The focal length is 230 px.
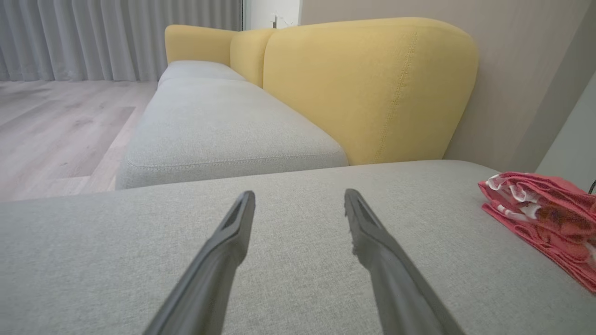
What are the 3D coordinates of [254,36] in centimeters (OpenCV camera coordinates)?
(-30.2, -98.4, 156.7)

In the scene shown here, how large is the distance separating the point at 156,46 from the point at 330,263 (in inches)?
145.37

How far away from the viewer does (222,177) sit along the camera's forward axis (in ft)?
1.614

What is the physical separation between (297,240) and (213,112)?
0.572 metres

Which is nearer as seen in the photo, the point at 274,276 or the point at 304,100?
the point at 274,276

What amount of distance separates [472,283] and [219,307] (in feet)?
0.840

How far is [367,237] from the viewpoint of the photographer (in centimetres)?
7.8

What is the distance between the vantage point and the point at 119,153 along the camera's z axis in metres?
1.172

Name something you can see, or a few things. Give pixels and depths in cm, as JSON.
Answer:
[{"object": "yellow backrest", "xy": [367, 88], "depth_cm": 61.2}]

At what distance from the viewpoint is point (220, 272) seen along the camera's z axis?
0.067 meters

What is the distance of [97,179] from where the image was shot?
3.134ft

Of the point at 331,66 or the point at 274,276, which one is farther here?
the point at 331,66

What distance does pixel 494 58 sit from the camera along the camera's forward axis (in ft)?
1.929

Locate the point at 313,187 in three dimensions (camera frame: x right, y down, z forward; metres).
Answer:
(0.024, 0.015, 0.351)

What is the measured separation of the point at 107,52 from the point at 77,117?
1.756 m

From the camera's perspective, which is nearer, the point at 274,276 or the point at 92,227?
the point at 274,276

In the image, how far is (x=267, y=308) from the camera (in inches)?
6.93

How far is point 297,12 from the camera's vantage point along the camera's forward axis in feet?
5.234
